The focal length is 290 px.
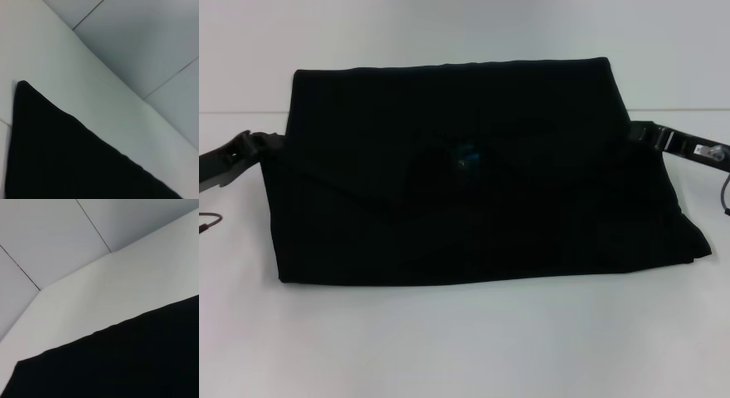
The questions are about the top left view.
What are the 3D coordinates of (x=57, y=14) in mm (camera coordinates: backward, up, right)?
(-820, 246, -121)

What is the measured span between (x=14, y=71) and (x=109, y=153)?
8.12 inches

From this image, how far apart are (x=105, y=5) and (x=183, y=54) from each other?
29.1cm

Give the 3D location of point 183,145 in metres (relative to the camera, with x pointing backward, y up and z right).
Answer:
(-0.976, -0.154, 0.280)

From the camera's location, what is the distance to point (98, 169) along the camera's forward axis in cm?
41.6

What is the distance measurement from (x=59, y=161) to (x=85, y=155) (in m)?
0.069

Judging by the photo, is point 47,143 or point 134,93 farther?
point 134,93

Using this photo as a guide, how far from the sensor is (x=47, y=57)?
0.547m

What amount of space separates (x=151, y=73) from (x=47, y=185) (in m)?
0.699

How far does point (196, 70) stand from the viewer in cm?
94.3

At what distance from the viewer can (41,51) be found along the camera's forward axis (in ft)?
1.780

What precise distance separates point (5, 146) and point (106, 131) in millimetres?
271

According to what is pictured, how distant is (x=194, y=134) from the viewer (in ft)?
3.494

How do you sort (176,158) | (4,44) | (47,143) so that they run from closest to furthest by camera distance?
(47,143) → (4,44) → (176,158)

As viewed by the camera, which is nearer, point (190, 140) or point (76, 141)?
point (76, 141)

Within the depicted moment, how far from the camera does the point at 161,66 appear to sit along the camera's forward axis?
0.931 metres

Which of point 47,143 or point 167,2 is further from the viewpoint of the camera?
point 167,2

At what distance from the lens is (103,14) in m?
0.835

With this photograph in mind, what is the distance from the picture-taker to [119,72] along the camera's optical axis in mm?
933

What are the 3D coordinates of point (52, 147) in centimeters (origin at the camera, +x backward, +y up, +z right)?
(-36.0, -6.1, -5.9)

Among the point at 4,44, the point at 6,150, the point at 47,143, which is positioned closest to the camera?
the point at 6,150

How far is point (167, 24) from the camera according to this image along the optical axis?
2.836ft

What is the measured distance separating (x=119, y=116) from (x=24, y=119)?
0.337 meters
